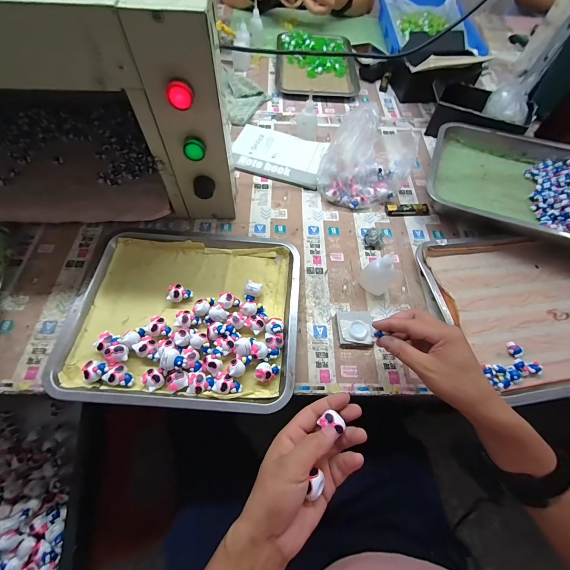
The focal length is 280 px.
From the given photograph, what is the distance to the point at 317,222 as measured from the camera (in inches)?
20.05

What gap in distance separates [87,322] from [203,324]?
0.158m

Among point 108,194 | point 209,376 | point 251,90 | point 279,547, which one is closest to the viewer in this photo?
point 279,547

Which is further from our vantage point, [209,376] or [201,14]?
[209,376]

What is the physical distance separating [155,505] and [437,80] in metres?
0.985

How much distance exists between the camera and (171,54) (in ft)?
0.939

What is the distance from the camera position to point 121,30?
26.9cm

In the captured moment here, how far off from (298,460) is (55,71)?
45.8cm

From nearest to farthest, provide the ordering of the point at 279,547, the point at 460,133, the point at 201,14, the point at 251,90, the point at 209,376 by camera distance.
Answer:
the point at 279,547, the point at 201,14, the point at 209,376, the point at 460,133, the point at 251,90

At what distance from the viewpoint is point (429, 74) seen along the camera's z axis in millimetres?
611

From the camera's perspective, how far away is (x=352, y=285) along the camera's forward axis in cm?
45.0

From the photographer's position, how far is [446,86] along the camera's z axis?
0.611 m

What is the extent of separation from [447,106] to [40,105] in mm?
819

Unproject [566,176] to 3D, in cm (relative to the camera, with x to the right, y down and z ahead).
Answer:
(51.5, -19.9, 51.5)

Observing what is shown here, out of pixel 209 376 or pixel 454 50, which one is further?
pixel 454 50

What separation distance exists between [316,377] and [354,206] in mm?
316

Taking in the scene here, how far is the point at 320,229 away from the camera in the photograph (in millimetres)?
501

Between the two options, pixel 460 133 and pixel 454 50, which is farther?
pixel 454 50

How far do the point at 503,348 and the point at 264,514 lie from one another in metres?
0.387

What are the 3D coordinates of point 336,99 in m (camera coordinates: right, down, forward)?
(0.126, -0.452, 0.688)

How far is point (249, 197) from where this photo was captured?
52.9 centimetres

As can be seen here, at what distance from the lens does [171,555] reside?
0.391 meters

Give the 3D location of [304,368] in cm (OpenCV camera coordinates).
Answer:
(2.7, 11.2, 38.0)
